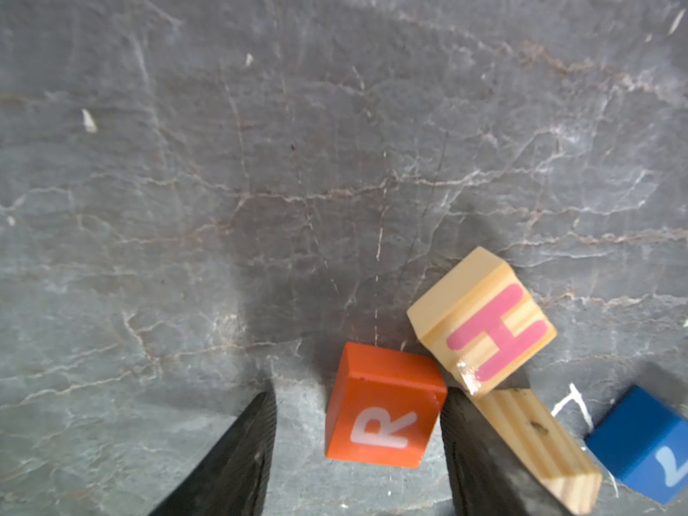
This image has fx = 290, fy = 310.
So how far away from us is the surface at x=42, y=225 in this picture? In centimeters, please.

roughly 7.9 cm

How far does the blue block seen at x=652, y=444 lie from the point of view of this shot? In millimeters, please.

roughly 96 mm

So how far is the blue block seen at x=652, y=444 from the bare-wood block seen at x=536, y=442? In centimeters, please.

roughly 5.2 cm

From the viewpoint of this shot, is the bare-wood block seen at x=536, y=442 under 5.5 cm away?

no

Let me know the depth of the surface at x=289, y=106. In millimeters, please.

roughly 72 mm

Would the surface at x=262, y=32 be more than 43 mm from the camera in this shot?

yes

